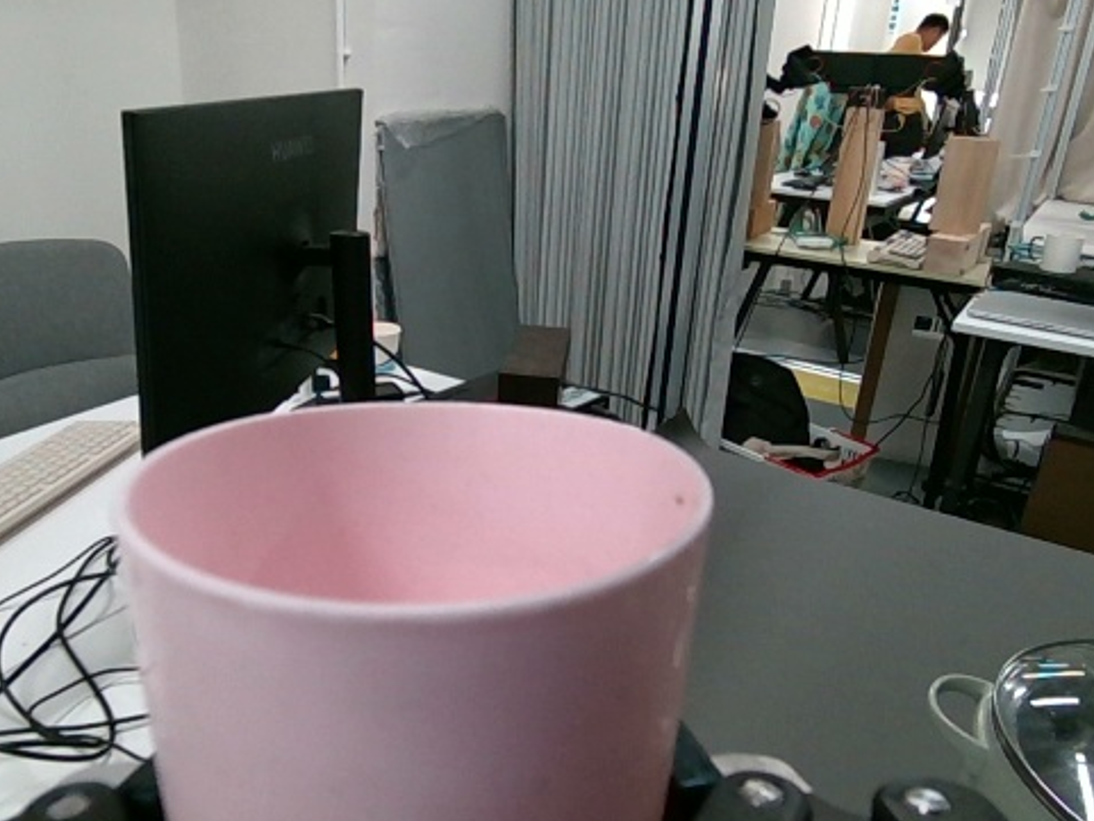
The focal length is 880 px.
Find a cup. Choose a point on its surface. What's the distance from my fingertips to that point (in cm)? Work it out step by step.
Where the fingertips would meet: at (445, 738), depth ≈ 16.4 cm
Cup: at (410, 610), depth ≈ 7.5 cm
Forward = object depth - fingertip depth = 7.5 - 16.4 = -8.9 cm
Right of the fingertips ≈ 0.3 cm
Down from the fingertips ≈ -4.5 cm
Total distance = sqrt(forward^2 + right^2 + down^2) = sqrt((-8.9)^2 + 0.3^2 + (-4.5)^2) = 10.0 cm
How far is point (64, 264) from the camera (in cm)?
179.9
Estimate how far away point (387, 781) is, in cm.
7.9
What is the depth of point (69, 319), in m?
1.81
